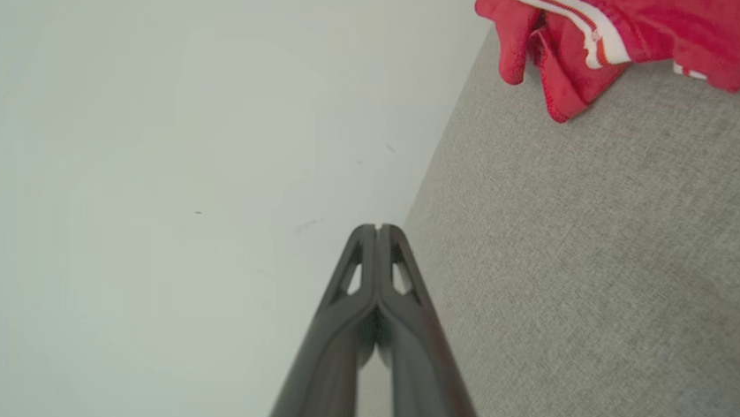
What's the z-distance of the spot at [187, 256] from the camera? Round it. The range from the camera to the spot at [187, 256] is 22 inches.
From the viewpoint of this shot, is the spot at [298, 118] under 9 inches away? Nope.
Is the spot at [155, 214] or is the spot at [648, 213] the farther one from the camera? From the camera's viewpoint, the farther of the spot at [155, 214] and the spot at [648, 213] is the spot at [155, 214].
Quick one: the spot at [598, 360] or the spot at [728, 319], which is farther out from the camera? Of the spot at [728, 319] and the spot at [598, 360], the camera is farther from the spot at [598, 360].
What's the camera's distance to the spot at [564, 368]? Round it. The camera is separated from the spot at [564, 368] by 8 inches.
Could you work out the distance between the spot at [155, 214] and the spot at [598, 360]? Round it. A string stretched from the spot at [155, 214] to the spot at [598, 360] would measure 19 inches.
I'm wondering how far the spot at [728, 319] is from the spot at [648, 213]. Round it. The real-world distance between the spot at [648, 213] and the spot at [728, 319] is approximately 2 inches.
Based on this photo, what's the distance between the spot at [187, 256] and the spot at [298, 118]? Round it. As the crow flies, the spot at [187, 256] to the spot at [298, 118] is 9 inches.
